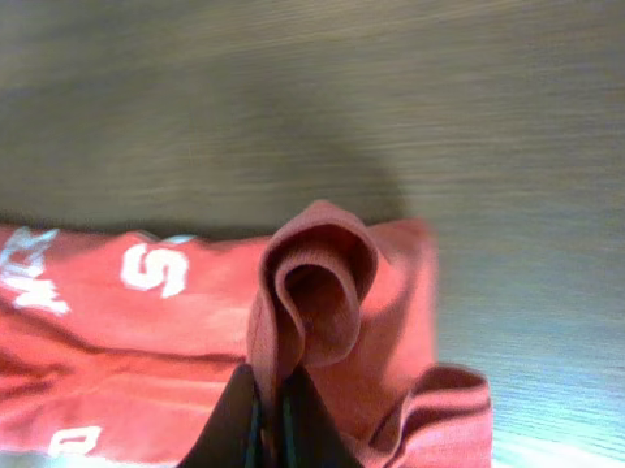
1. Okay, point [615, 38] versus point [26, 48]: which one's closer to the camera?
point [615, 38]
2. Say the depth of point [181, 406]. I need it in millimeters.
298 mm
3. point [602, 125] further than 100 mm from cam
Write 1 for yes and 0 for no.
1
